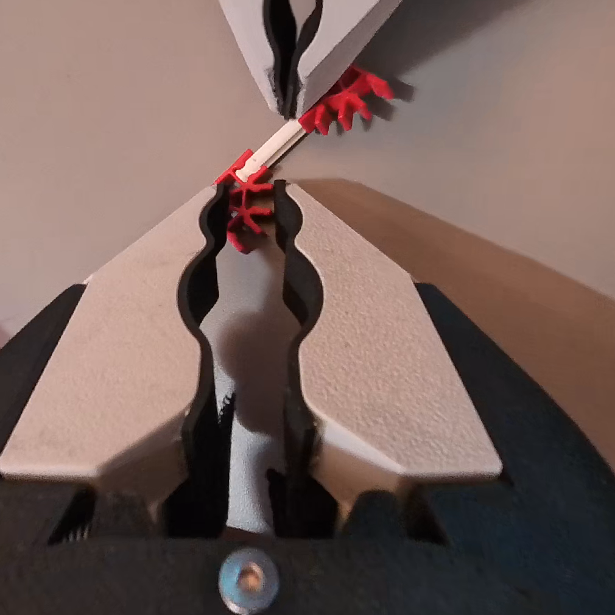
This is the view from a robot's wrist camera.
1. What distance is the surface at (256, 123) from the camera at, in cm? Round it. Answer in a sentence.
The z-distance from the camera to the surface at (256, 123) is 15 centimetres.
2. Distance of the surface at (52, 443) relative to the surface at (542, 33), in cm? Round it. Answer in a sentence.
Going straight from the surface at (542, 33) to the surface at (52, 443) covers 16 centimetres.
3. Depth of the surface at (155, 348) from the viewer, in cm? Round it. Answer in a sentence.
Along the camera's viewing axis, the surface at (155, 348) is 8 centimetres out.
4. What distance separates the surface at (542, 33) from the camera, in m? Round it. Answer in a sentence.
Relative to the camera, the surface at (542, 33) sits at a depth of 0.14 metres.
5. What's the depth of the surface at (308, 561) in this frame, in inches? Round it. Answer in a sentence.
Relative to the camera, the surface at (308, 561) sits at a depth of 2 inches.
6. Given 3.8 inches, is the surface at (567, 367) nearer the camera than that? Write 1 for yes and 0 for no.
0
